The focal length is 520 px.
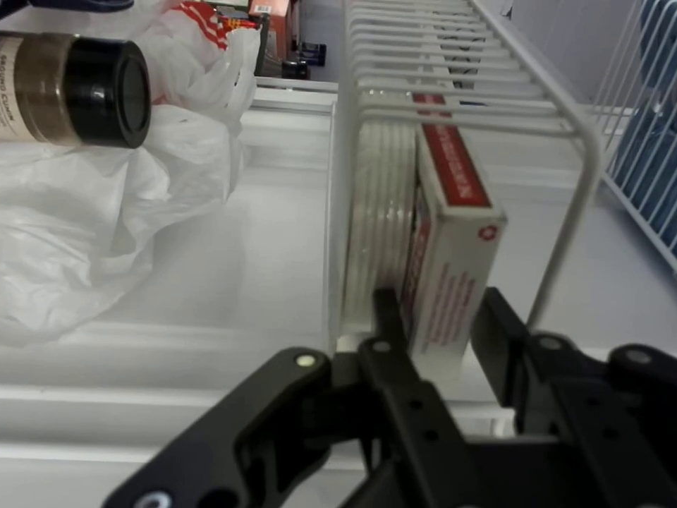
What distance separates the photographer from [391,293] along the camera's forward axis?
15.8 centimetres

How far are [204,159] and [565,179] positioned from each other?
0.880ft

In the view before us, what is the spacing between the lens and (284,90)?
17.00 inches

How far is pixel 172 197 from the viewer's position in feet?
0.81

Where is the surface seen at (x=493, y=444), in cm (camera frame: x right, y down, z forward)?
(2.8, 3.5, 9.4)

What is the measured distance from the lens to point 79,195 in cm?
22.9

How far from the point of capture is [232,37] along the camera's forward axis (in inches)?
12.31

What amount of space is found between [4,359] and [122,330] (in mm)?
46

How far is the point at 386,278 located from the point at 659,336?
178mm

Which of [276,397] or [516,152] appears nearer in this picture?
[276,397]

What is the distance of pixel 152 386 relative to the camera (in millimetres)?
213

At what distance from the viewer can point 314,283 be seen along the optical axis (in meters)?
0.27

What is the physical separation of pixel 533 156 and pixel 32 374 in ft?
1.22

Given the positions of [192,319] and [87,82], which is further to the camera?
[192,319]

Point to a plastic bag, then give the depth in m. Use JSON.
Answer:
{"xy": [65, 204], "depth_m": 0.224}

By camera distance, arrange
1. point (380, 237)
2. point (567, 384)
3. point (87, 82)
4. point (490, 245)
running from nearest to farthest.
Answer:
1. point (567, 384)
2. point (490, 245)
3. point (380, 237)
4. point (87, 82)

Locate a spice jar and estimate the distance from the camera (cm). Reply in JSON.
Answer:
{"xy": [22, 87], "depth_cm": 19.8}

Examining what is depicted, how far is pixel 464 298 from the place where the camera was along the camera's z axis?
0.483ft

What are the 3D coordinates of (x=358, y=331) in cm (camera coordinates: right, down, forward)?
(0.7, 2.7, 17.7)
